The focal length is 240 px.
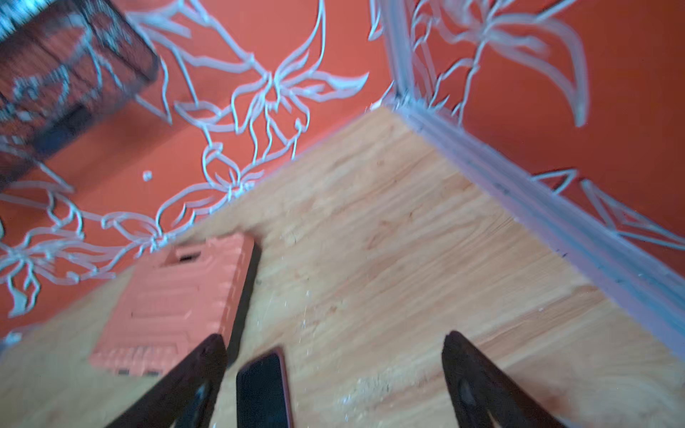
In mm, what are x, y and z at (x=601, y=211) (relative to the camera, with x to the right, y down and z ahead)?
(298, 3, 267)

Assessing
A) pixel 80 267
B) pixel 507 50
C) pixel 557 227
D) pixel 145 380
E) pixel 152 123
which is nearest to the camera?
pixel 507 50

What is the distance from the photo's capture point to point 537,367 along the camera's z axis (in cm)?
22.4

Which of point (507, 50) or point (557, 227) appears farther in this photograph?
point (557, 227)

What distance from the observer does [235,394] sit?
318mm

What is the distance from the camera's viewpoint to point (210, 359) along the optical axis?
8.5cm

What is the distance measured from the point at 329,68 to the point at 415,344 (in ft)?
1.617

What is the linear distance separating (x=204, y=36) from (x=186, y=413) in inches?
20.19

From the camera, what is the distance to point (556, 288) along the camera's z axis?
0.251 metres

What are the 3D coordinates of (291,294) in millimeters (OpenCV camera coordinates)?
(-68, 123, 368)

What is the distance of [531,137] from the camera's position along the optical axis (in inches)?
11.88

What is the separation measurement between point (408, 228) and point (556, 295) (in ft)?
0.558

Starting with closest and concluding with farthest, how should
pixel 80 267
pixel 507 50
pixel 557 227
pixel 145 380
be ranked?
pixel 507 50 → pixel 557 227 → pixel 145 380 → pixel 80 267

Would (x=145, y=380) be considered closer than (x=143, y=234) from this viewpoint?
Yes

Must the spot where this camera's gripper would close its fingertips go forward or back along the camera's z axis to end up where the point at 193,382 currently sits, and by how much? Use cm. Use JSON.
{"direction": "back", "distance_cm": 2.0}

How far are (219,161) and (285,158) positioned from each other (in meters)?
0.147

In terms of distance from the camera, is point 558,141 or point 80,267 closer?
point 558,141

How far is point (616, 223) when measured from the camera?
25.8 cm

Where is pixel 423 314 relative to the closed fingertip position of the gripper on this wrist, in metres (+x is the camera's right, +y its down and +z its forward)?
(0.104, 0.066, 0.189)

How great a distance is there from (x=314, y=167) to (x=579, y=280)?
0.431 metres

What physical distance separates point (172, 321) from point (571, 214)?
562mm

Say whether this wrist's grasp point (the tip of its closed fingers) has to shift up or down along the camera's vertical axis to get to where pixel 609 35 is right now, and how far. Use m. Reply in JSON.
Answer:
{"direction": "up", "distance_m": 0.177}

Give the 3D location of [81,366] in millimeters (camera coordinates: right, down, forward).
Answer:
(-490, 284, 462)

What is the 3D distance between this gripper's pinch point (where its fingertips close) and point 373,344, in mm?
222

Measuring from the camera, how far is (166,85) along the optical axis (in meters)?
0.437

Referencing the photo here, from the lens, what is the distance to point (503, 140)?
348 millimetres

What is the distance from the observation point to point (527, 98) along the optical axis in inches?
11.04
